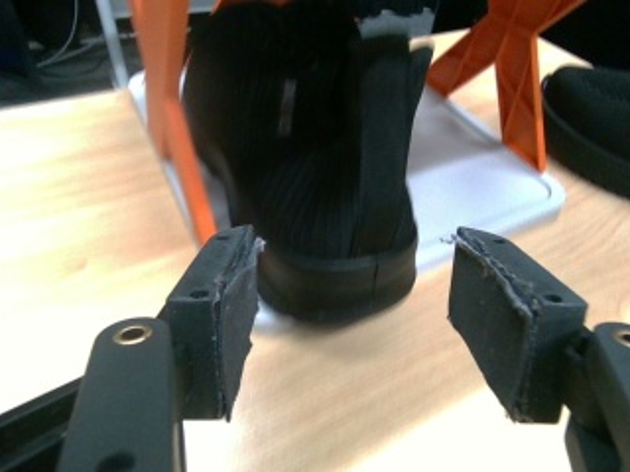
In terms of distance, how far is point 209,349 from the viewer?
0.238 ft

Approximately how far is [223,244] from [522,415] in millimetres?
67

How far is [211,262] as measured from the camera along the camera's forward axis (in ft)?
0.279

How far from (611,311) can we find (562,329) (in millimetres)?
254

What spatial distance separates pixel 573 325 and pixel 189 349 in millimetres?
65

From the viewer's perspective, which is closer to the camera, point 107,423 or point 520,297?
point 107,423

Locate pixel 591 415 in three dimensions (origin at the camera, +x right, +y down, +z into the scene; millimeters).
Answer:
(43, 28, 65)

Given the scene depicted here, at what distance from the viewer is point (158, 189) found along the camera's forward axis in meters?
0.318

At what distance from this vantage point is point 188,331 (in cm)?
7.2

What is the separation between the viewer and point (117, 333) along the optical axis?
67 mm

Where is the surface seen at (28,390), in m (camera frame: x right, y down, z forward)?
(-0.133, 0.072, 0.197)

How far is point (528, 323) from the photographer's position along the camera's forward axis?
0.072 m

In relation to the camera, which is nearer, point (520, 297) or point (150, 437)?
point (150, 437)

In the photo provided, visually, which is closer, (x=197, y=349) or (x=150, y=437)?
(x=150, y=437)

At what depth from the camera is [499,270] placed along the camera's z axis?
0.083m

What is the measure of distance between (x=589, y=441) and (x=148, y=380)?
0.066 metres

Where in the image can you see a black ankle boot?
(314, 168)

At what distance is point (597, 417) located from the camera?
6.4cm
